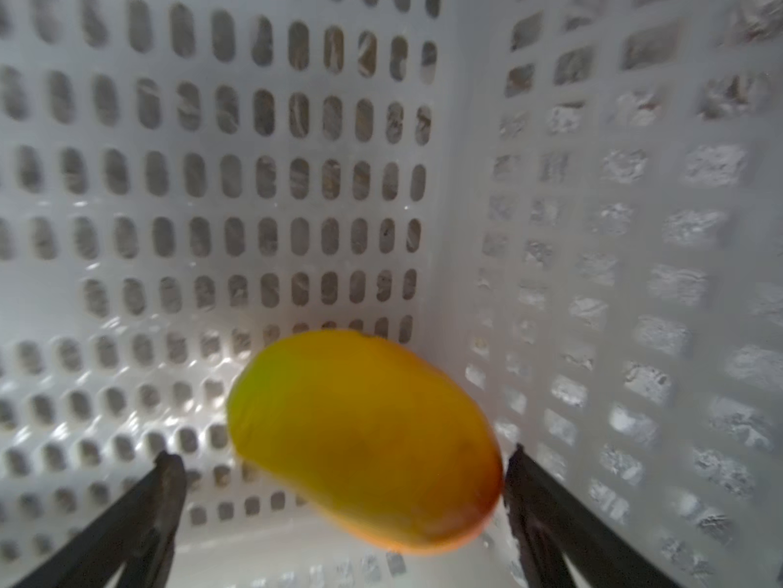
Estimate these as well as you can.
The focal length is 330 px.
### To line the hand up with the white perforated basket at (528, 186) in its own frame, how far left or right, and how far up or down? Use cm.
right 4.8; up 7.0

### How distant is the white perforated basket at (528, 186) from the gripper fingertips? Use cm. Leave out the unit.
8.9

